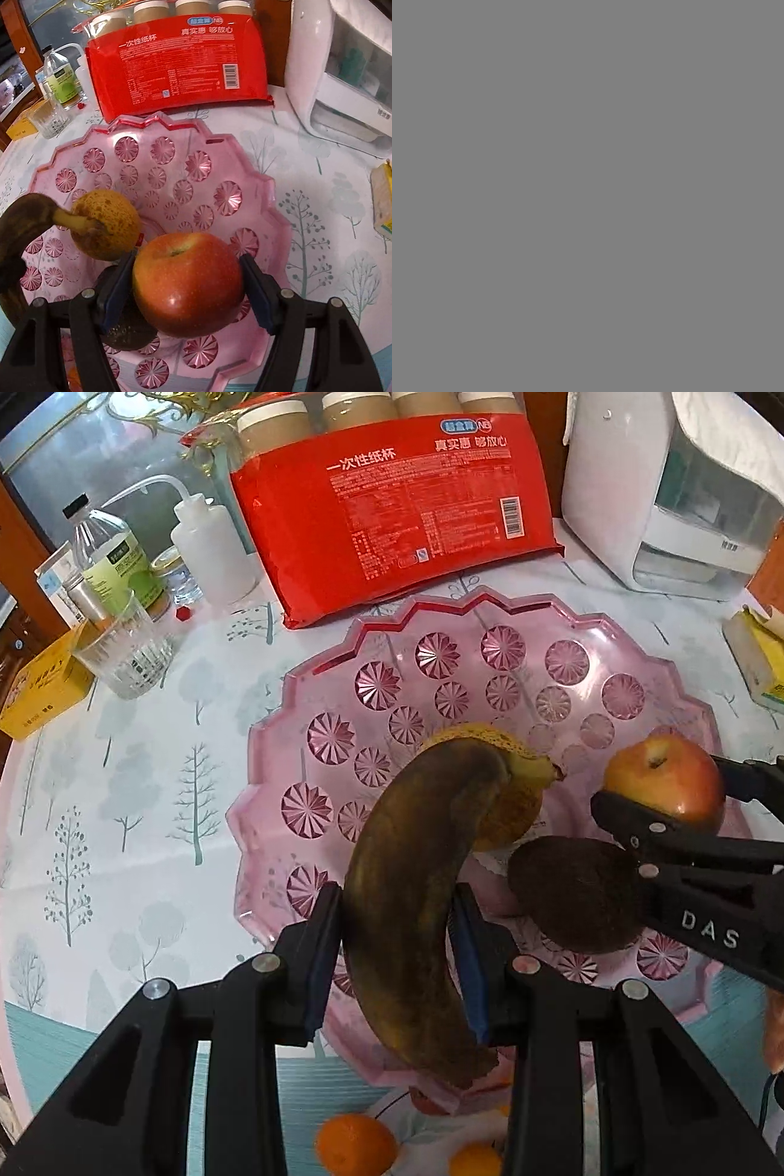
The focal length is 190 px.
The camera is separated from the spotted yellow fruit located at (107, 224) by 13.3 centimeters.
The camera is separated from the red apple located at (188, 283) by 7.5 centimeters.
The camera is separated from the surface at (257, 233) by 12.6 centimeters.
The camera is separated from the surface at (315, 286) by 14.5 centimeters.
The camera is separated from the surface at (219, 286) by 7.9 centimeters.
The camera is separated from the surface at (165, 77) by 22.5 centimeters.
distance from the surface at (232, 234) to the spotted yellow fruit located at (107, 224) is roughly 10.0 centimeters
Of the surface at (98, 184) and the surface at (120, 357), the camera is closer to the surface at (120, 357).
